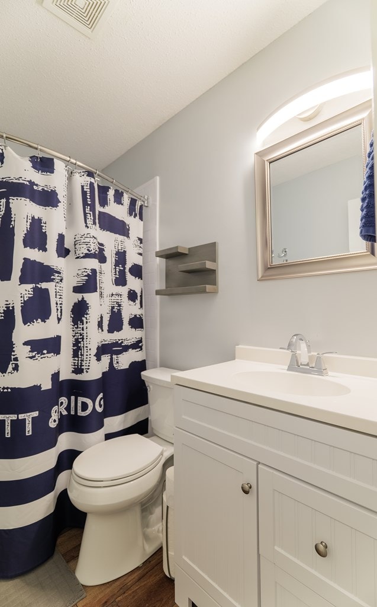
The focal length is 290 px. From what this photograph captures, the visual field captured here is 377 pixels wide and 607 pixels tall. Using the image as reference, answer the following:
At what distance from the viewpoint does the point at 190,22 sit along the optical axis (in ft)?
4.40

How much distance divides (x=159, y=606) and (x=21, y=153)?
2.84 metres

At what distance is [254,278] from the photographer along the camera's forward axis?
1500mm

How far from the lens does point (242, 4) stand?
4.17ft

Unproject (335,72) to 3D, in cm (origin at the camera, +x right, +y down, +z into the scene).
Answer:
(62, -97, 123)

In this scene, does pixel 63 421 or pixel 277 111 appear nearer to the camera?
pixel 277 111

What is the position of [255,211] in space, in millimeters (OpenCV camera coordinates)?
(339, -463, 1489)

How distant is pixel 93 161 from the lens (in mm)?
2518

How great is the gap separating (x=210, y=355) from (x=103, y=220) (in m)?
1.06

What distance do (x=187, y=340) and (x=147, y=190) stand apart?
3.75 ft

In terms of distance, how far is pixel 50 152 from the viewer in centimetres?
159

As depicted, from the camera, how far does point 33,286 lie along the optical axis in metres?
1.44

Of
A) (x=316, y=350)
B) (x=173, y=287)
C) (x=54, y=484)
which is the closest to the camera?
(x=316, y=350)

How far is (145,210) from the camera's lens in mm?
2156

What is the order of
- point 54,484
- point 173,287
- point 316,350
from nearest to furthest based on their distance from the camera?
1. point 316,350
2. point 54,484
3. point 173,287

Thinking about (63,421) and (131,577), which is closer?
(131,577)

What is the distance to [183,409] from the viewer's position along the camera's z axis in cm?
115

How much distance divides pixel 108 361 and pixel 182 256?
0.80 m

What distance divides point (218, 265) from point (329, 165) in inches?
27.9

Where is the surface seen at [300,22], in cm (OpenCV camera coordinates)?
(51, -128, 134)

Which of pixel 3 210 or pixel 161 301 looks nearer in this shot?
pixel 3 210

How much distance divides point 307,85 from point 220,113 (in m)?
0.51

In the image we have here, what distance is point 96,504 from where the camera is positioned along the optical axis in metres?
1.22
